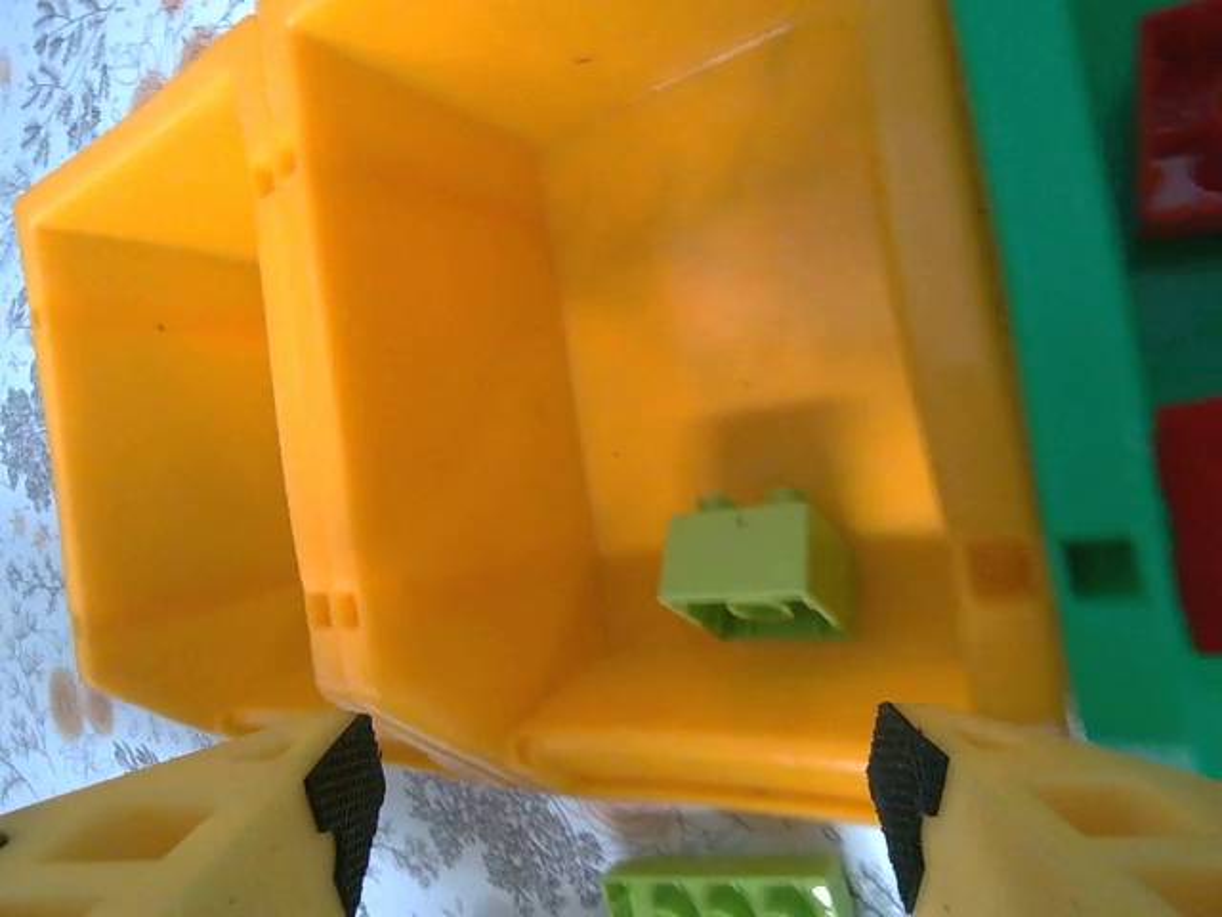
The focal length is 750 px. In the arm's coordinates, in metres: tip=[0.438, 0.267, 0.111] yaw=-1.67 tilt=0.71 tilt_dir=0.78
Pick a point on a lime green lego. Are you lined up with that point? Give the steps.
Lime green lego: at (749, 572)
Going straight down, the gripper lands at: (829, 617)
Error right in the picture ≈ -0.007 m
Error up in the picture ≈ 0.013 m
Picture right, in the arm's axes = (cos(yaw), sin(yaw)) = (cos(-1.67), sin(-1.67)) = (-0.099, -0.995)
Picture up, in the arm's axes = (-sin(yaw), cos(yaw)) = (0.995, -0.099)
Move = error right × picture right + error up × picture up = -0.007 × (-0.099, -0.995) + 0.013 × (0.995, -0.099) = (0.014, 0.006) m
Goal = tip + move = (0.438, 0.267) + (0.014, 0.006) = (0.452, 0.273) m
Length of the move = √(0.014² + 0.006²) = 0.015 m
Lined up (within 0.02 m)? 0.015 < 0.02, so yes
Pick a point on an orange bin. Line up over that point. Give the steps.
Orange bin: at (506, 277)
Going straight down, the gripper lands at: (829, 617)
Error right in the picture ≈ -0.074 m
Error up in the picture ≈ 0.080 m
Picture right, in the arm's axes = (cos(yaw), sin(yaw)) = (cos(-1.67), sin(-1.67)) = (-0.099, -0.995)
Picture up, in the arm's axes = (-sin(yaw), cos(yaw)) = (0.995, -0.099)
Move = error right × picture right + error up × picture up = -0.074 × (-0.099, -0.995) + 0.080 × (0.995, -0.099) = (0.087, 0.066) m
Goal = tip + move = (0.438, 0.267) + (0.087, 0.066) = (0.525, 0.333) m
Length of the move = √(0.087² + 0.066²) = 0.109 m
Lined up to begin with (within 0.02 m)? 0.109 ≥ 0.02, so no
